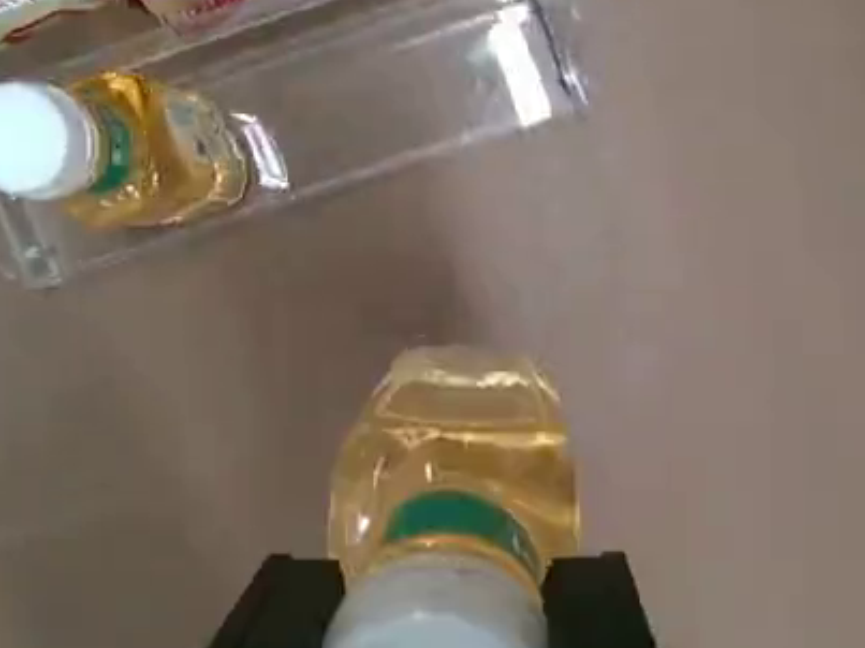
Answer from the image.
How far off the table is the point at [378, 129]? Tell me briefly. The point at [378, 129] is 0.0cm above the table.
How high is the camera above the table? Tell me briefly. The camera is 45.9cm above the table.
